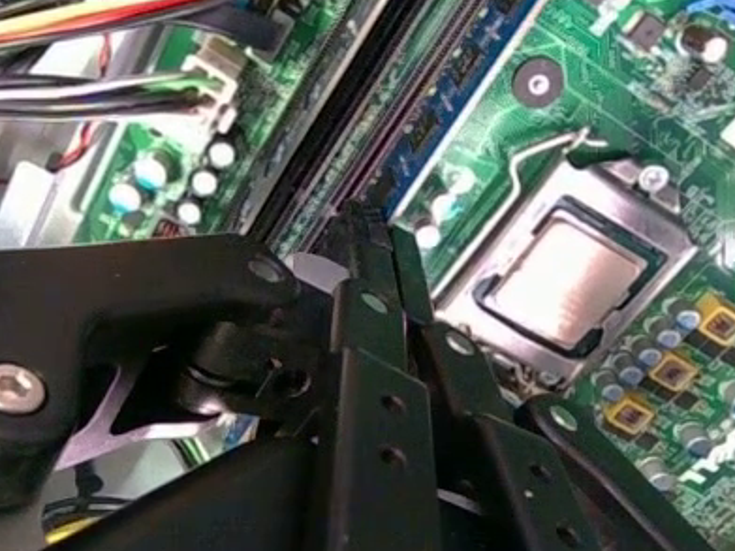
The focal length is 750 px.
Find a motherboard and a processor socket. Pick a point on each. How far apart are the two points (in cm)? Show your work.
Motherboard: at (630, 113), depth ~ 17.9 cm
Processor socket: at (564, 269), depth ~ 19.5 cm
Gap across the image ~ 3.9 cm
Depth gap = 19.5 - 17.9 = 1.6 cm
Straight-line distance = sqrt(gap across the image**2 + depth gap**2) = sqrt(3.9**2 + 1.6**2) = 4.2 cm
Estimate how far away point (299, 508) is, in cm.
8.2
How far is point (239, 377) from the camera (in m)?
0.11
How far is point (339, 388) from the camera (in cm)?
9.6
